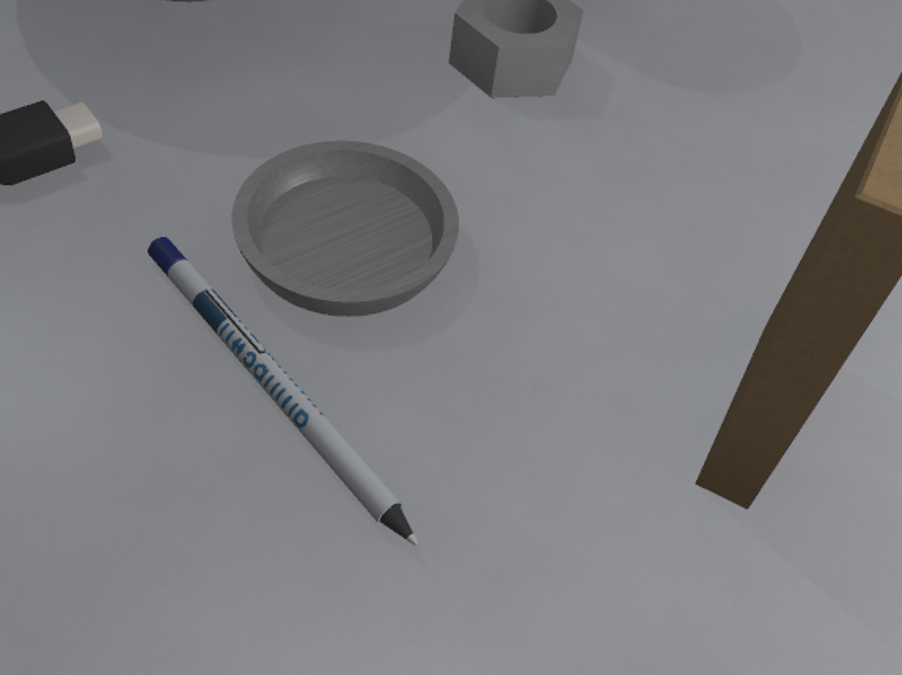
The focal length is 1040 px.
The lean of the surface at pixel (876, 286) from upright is 0 degrees.
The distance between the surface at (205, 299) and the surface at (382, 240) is 55 millimeters.
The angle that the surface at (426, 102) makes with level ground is 0 degrees.
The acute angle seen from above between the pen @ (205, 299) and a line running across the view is 50 degrees.
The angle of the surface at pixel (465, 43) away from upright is 0 degrees.
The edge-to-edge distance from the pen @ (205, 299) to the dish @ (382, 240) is 11 millimeters.
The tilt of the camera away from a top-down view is 39 degrees.
